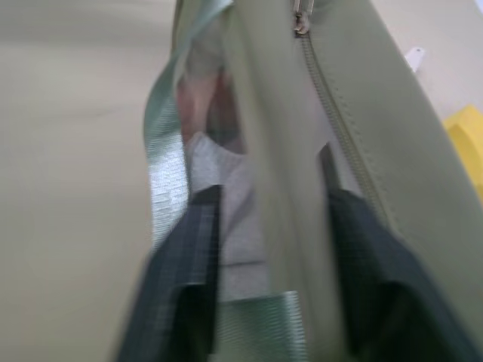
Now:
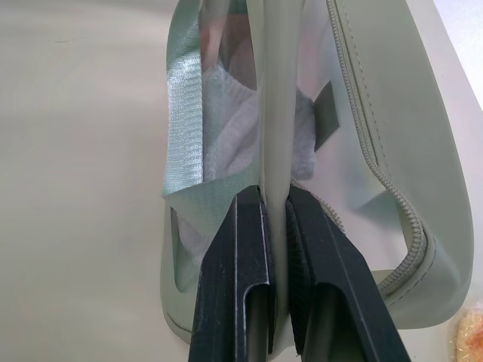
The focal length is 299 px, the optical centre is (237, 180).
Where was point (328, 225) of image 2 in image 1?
on the gripper
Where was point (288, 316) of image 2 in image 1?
on the gripper
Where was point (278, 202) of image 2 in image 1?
moved
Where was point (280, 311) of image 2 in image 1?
on the gripper
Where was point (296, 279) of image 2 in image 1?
on the gripper
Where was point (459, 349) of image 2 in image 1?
out of view
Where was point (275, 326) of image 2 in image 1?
on the gripper
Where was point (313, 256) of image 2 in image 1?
on the gripper
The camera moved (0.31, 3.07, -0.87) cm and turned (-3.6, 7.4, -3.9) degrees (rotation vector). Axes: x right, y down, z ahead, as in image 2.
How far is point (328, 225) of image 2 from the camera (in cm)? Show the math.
In image 1: it moves with the camera, so can't triangulate
Depth ≈ 6.8 cm
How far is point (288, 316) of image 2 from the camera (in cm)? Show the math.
In image 1: it moves with the camera, so can't triangulate
Depth ≈ 7.0 cm
